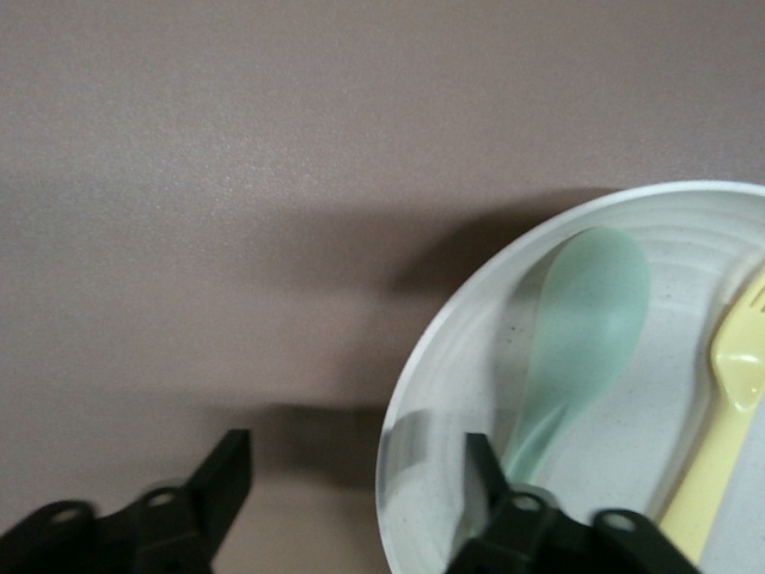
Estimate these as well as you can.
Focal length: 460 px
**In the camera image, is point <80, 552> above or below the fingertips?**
below

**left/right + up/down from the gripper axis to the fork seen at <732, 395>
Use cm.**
14.0 right and 2.3 up

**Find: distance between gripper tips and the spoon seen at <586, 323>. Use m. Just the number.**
0.095

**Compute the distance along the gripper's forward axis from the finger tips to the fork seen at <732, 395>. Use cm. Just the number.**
1.0

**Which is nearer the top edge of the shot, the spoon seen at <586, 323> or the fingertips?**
the spoon seen at <586, 323>

